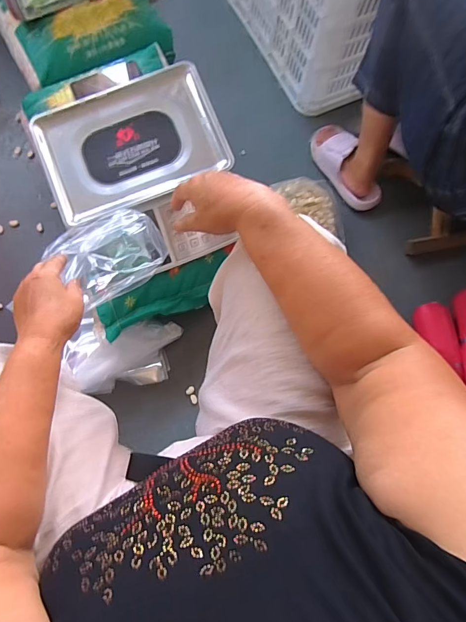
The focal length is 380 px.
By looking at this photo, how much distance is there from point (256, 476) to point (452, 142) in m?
0.712

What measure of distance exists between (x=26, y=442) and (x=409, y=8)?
93.6 centimetres

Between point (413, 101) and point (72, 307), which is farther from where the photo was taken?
point (413, 101)

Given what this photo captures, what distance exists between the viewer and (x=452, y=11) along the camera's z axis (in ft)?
2.441

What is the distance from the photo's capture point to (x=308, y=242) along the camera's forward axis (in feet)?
1.328

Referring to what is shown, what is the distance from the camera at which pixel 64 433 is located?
0.420 metres

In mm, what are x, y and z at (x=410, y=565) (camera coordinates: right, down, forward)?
(97, 140, 208)

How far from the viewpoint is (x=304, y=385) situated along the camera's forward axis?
43.5cm

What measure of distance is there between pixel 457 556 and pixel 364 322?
0.206 m

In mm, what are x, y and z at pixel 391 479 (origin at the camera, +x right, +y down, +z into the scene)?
(108, 118, 268)

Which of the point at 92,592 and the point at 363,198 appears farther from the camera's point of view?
the point at 363,198

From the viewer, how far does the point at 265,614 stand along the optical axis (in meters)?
0.198

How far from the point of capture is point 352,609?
0.629ft

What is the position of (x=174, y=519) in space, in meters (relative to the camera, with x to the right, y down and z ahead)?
(-0.046, 0.165, 0.280)

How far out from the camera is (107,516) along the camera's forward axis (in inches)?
11.85

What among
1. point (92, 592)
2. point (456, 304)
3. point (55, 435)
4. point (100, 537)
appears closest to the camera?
point (92, 592)

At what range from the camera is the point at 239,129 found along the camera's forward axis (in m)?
1.096

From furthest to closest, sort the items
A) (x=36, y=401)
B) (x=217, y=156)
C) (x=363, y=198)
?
(x=363, y=198)
(x=217, y=156)
(x=36, y=401)

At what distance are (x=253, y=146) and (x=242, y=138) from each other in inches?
1.63

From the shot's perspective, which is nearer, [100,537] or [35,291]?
[100,537]

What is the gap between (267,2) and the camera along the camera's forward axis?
3.530ft

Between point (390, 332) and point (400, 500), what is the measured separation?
162 mm

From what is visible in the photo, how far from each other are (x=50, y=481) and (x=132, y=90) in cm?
71.7
